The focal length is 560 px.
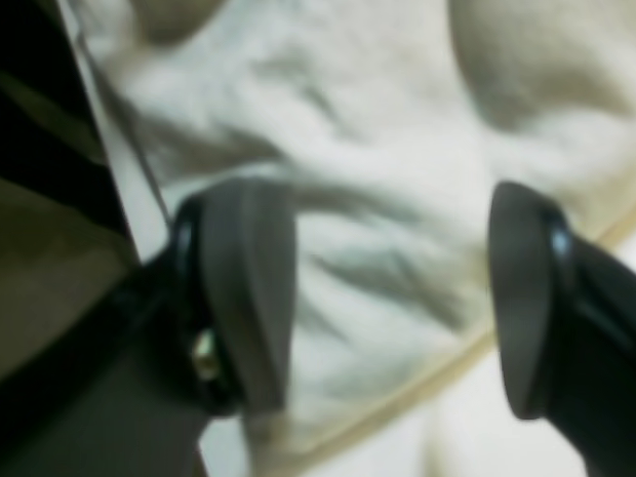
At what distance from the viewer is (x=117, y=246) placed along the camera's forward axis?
4.261ft

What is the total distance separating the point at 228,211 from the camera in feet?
0.298

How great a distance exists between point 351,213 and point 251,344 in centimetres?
7.1

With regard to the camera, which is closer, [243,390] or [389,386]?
[243,390]

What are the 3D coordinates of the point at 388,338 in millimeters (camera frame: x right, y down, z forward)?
(20, 28, 157)

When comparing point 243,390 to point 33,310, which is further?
point 33,310

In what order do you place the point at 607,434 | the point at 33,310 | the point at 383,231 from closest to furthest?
1. the point at 607,434
2. the point at 383,231
3. the point at 33,310

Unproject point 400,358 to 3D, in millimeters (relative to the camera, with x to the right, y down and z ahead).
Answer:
(24, 34, 156)

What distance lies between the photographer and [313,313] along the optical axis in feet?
0.529

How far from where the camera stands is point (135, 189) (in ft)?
0.805

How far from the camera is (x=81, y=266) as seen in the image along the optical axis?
1323mm

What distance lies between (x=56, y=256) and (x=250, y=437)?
4.257ft

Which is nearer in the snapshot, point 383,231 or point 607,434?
point 607,434

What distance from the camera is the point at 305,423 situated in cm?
16.6

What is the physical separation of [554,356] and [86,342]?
2.54 inches

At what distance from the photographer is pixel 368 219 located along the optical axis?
0.154 meters

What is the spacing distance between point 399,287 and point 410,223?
0.019 m

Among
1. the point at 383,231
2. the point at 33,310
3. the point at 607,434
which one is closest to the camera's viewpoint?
the point at 607,434

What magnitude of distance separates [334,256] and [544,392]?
8.2 centimetres

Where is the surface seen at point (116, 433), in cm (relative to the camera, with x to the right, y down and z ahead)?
(-2.4, 2.4, 7.1)

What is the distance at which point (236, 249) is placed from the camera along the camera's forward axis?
0.088 m

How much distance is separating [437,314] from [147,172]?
14.2 centimetres

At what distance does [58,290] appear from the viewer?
1329mm
